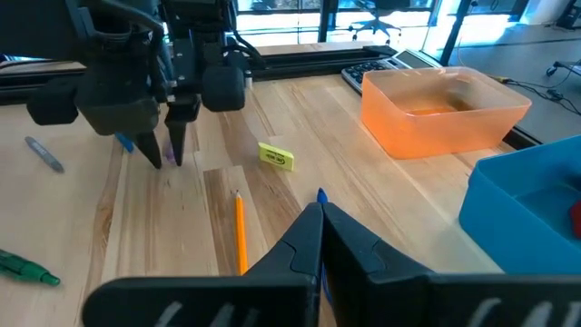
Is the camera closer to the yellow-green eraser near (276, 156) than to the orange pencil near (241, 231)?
No.
